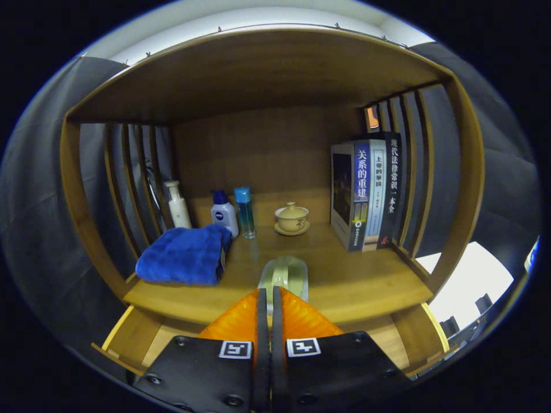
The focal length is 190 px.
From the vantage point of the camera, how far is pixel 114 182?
0.830ft

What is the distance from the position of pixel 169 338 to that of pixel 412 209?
1.909 ft

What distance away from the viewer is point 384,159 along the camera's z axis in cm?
30.1

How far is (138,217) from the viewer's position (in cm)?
31.9

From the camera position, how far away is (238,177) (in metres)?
0.505

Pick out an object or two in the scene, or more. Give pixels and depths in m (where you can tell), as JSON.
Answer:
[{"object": "bench", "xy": [355, 281], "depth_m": 0.277}, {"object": "open drawer", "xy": [137, 338]}, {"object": "blue towel", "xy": [183, 255], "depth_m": 0.294}, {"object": "cabinet", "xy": [263, 74], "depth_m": 0.226}]

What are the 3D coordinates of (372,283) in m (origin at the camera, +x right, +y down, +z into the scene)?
(0.167, 0.147, 0.264)

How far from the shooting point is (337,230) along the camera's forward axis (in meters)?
0.451

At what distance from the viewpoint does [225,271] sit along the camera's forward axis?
33.3 centimetres

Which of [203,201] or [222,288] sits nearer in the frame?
[222,288]

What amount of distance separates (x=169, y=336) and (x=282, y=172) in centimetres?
54.7

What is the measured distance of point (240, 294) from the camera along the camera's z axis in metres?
0.270

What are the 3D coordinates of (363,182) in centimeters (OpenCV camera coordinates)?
(16.3, -5.2, 32.2)

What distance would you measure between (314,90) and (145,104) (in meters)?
0.333

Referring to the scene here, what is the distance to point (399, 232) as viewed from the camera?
328mm

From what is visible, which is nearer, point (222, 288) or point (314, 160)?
point (222, 288)

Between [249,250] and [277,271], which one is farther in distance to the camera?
[249,250]

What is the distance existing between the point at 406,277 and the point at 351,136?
1.382 ft
